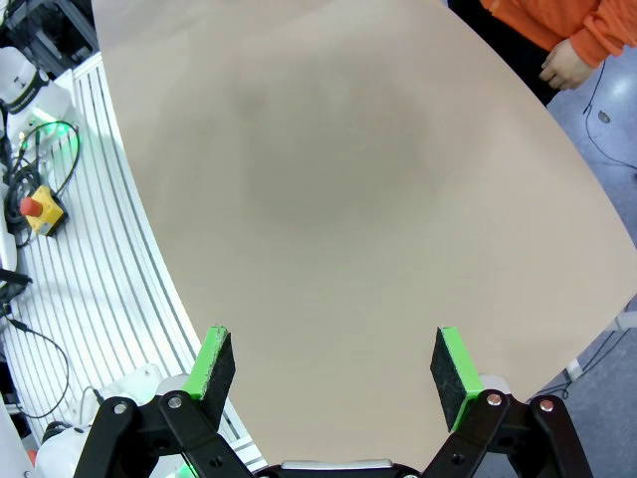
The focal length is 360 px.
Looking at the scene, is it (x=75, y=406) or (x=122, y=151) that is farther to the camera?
(x=122, y=151)

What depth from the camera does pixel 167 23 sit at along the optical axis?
56.3 centimetres

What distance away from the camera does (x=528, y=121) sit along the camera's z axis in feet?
1.499

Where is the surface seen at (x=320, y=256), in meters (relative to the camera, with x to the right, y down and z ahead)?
(0.000, 0.012, 0.434)

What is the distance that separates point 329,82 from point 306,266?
0.272m

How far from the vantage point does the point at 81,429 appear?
14.18 inches

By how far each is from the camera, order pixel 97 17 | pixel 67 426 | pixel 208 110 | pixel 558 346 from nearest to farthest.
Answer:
pixel 558 346, pixel 208 110, pixel 67 426, pixel 97 17

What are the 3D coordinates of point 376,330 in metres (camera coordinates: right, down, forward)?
(0.065, 0.096, 0.409)

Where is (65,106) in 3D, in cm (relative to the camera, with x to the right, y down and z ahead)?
(-64.3, -35.4, 70.3)

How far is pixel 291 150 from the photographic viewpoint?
47.0 cm

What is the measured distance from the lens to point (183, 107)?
50.6 centimetres

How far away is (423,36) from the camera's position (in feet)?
1.657

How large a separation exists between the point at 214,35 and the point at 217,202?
1.061 feet

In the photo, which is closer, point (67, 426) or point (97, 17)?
point (67, 426)

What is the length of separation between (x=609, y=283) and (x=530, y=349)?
0.165 metres

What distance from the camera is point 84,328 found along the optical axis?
58.9 cm

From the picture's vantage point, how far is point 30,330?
59.6 centimetres

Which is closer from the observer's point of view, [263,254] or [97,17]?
[263,254]

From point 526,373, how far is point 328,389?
245mm

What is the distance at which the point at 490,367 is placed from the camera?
0.386 metres

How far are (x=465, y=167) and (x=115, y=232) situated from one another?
2.036 feet

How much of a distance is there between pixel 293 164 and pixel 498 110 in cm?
31.1

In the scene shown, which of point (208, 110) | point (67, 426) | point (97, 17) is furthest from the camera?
point (97, 17)
